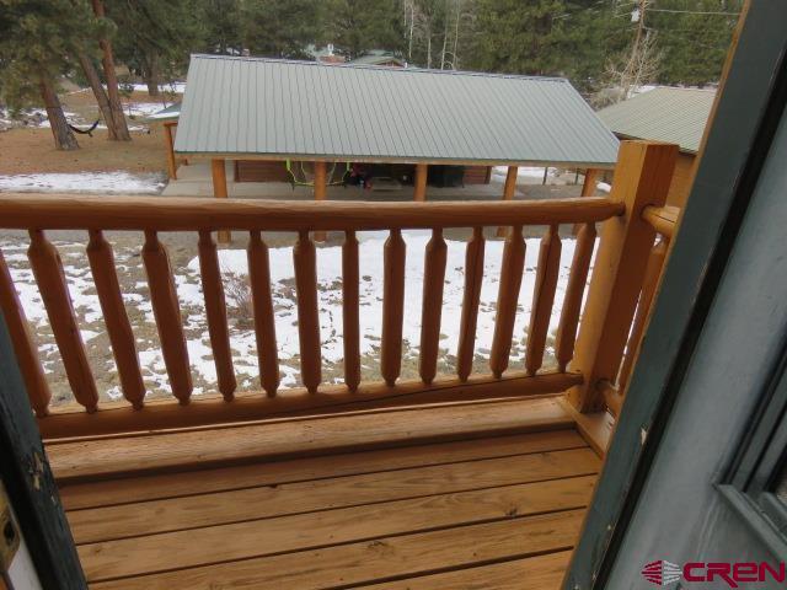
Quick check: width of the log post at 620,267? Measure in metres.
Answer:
0.18 m.
